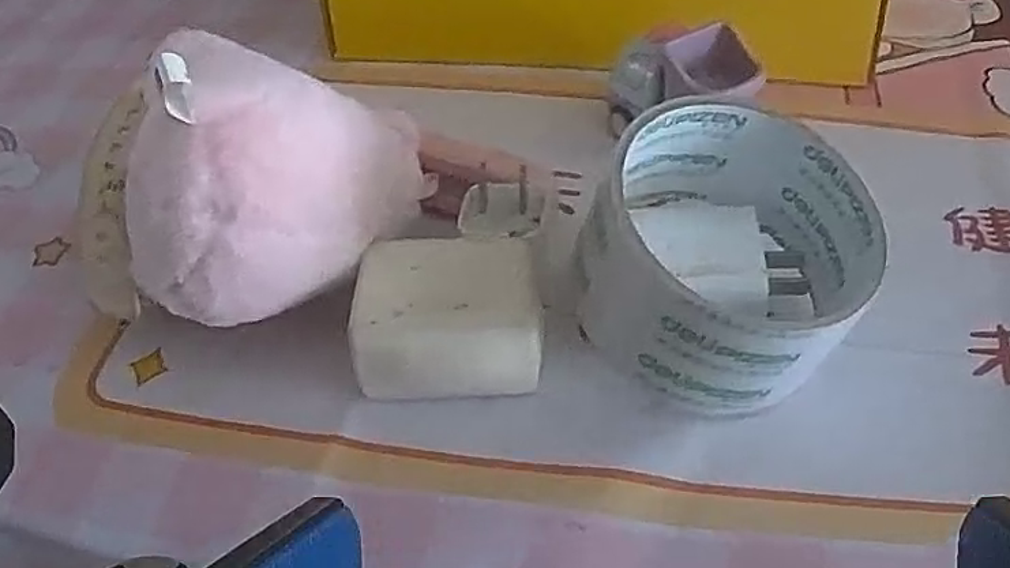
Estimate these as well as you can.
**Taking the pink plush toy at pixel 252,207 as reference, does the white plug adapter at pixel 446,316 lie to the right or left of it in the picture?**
Right

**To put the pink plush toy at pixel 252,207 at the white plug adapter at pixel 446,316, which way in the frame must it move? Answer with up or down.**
Down

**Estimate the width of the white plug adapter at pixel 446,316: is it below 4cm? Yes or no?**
No

